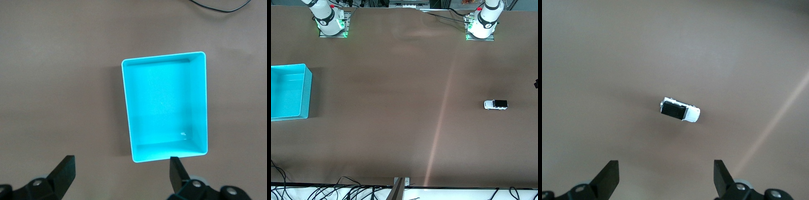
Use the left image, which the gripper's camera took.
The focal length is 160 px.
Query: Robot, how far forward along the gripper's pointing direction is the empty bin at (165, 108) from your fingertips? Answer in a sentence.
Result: Only counting the approach direction, the empty bin at (165, 108) is forward of the fingertip plane by 42.2 cm.
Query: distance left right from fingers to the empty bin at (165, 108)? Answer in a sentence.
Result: The side offset from the fingertips to the empty bin at (165, 108) works out to 12.5 cm to the right.
